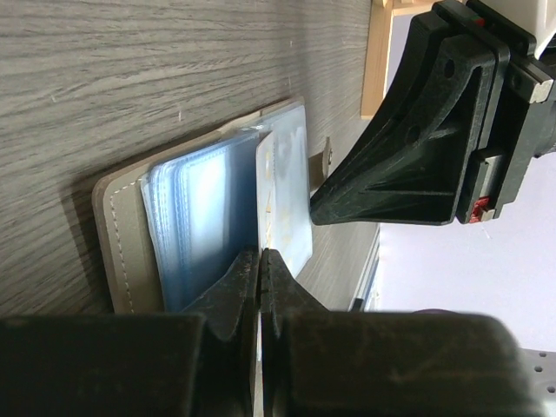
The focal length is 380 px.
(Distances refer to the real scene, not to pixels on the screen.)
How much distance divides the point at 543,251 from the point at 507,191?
50.2 centimetres

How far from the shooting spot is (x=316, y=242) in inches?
11.36

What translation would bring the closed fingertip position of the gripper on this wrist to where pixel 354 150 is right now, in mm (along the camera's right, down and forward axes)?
(51, -51, 64)

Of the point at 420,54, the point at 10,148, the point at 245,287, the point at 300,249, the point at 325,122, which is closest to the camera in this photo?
the point at 10,148

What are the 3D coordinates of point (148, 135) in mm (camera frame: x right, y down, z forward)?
(-38, -21, 107)

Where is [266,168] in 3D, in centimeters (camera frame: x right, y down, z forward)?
(-0.5, -1.7, 16.5)

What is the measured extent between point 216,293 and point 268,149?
3.40 inches

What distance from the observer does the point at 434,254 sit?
0.655m

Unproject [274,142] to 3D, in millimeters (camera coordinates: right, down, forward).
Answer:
(-2, -31, 175)

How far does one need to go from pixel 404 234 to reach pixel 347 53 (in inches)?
15.96

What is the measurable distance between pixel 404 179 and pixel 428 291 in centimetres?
54.4

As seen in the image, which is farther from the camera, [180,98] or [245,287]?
[180,98]

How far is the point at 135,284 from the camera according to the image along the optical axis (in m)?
0.104

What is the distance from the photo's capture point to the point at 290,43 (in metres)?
0.208

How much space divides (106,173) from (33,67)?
29 mm

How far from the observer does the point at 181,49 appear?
0.119m

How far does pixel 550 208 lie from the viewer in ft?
1.857

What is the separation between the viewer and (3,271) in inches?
2.81

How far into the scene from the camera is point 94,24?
8.7cm

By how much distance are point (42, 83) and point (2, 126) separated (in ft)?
0.042

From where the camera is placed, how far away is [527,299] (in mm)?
628

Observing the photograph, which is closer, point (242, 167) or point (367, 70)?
point (242, 167)

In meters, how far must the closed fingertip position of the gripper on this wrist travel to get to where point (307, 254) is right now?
0.096

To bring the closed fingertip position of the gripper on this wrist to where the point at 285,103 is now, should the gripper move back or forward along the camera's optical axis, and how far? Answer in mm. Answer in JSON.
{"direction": "forward", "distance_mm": 50}

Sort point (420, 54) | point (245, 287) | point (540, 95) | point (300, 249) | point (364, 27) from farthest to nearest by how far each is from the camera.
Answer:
point (364, 27)
point (300, 249)
point (420, 54)
point (540, 95)
point (245, 287)

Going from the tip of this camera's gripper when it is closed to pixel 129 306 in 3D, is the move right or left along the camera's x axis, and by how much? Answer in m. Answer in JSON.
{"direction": "left", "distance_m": 0.033}

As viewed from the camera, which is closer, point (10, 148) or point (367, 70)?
point (10, 148)
